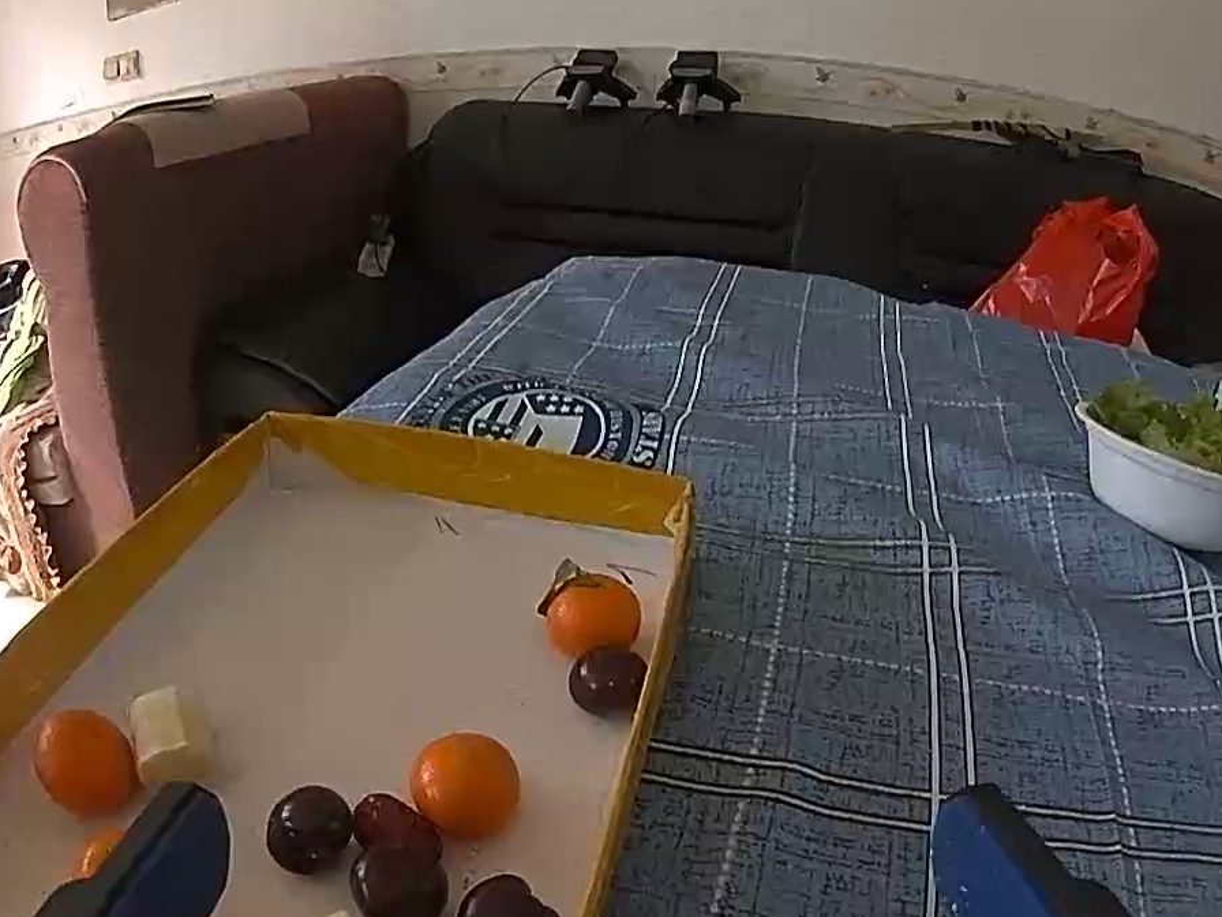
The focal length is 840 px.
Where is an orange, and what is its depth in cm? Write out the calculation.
Position in the image: (461, 779)
Opposite edges: (411, 785), (520, 785)
Apparent span = 520 - 411 = 109 px
Real span ≈ 3.5 cm
Distance = focal length × real span / apparent span = 840 × 3.5 / 109 = 27.0 cm
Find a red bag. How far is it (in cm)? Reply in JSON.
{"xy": [1082, 274], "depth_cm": 102.5}
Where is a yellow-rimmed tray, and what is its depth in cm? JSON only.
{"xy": [340, 581], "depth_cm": 37.4}
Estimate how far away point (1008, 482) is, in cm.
44.6
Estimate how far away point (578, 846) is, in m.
0.266
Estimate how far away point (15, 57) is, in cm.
204.2
